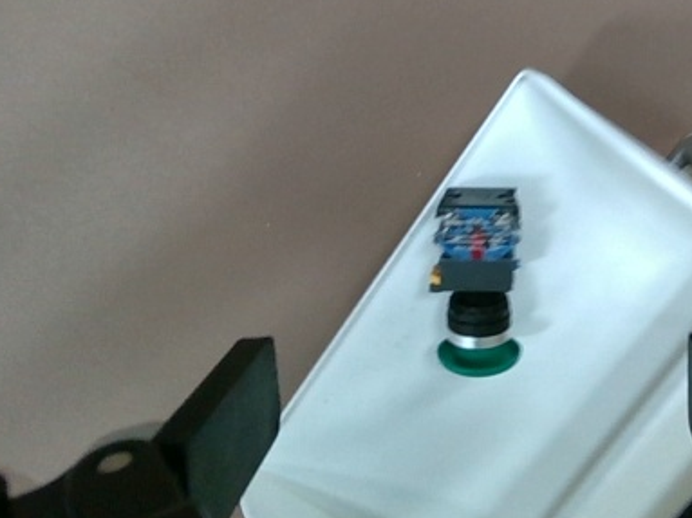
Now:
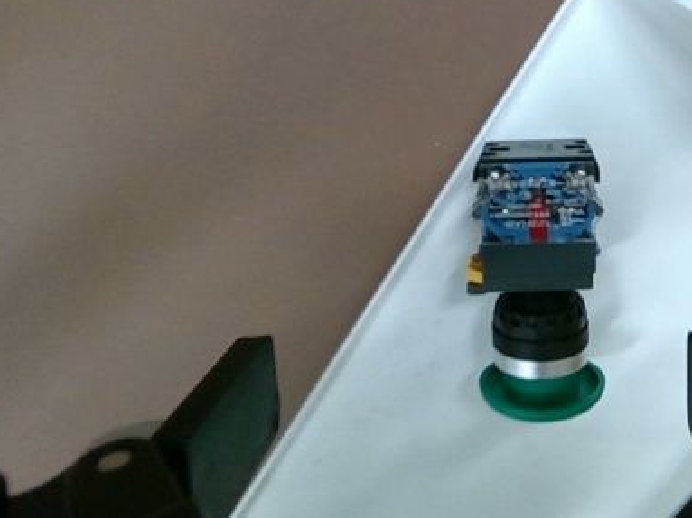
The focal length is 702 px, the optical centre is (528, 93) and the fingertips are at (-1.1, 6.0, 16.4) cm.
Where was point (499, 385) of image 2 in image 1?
[450, 352]
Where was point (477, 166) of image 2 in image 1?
[439, 208]
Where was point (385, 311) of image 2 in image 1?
[374, 301]
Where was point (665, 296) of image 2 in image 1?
[570, 296]
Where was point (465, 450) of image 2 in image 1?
[427, 395]
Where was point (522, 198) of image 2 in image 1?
[466, 231]
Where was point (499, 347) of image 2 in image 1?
[451, 327]
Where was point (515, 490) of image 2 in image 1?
[465, 426]
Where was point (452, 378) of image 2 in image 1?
[420, 347]
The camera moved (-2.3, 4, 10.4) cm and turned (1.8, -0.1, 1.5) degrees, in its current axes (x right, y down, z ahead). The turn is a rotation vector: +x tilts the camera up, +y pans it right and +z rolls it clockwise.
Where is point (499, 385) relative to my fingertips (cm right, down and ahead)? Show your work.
In image 1: (450, 352)
Lens distortion: small
Without the rotation = (450, 352) rotated by (-1.8, 0.1, -1.5) degrees = (457, 379)
Parallax in x = 457 - 499 = -42 px
Pixels from centre = 457 - 528 = -71 px
Depth = (focal length * move right - pixels from centre * move ahead) / parallax = (702 * (-2.3) - (-71) * 10.4) / (-42) = (-1614.6 - (-738.4)) / (-42) = -876.2 / (-42) = 20.9 cm
Right of the camera = (x - centre x) * depth / focal length = (499 - 528) * 20.9 / 702 = -0.9 cm
Down from the camera = (y - centre y) * depth / focal length = (385 - 93) * 20.9 / 702 = 8.7 cm
Offset = (right, down, depth) - fingertips = (-0.9, 8.7, 20.9) - (-1.1, 6.0, 16.4) = (0.2, 2.7, 4.5) cm
Would the fingertips close on that exact spot? no
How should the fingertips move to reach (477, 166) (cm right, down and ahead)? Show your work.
In image 1: (439, 208)
Lens distortion: small
Without the rotation = (439, 208) rotated by (-1.8, 0.1, -1.5) degrees = (443, 233)
Parallax in y = 233 - 166 = 67 px
Pixels from centre = 233 - 93 = 140 px
Depth = (focal length * move down - pixels from centre * move ahead) / parallax = (702 * 4 - 140 * 10.4) / 67 = (2808 - 1456) / 67 = 1352 / 67 = 20.2 cm
Right of the camera = (x - centre x) * depth / focal length = (477 - 528) * 20.2 / 702 = -1.5 cm
Down from the camera = (y - centre y) * depth / focal length = (166 - 93) * 20.2 / 702 = 2.1 cm
Offset = (right, down, depth) - fingertips = (-1.5, 2.1, 20.2) - (-1.1, 6.0, 16.4) = (-0.4, -3.9, 3.8) cm
Would the fingertips close on that exact spot? no
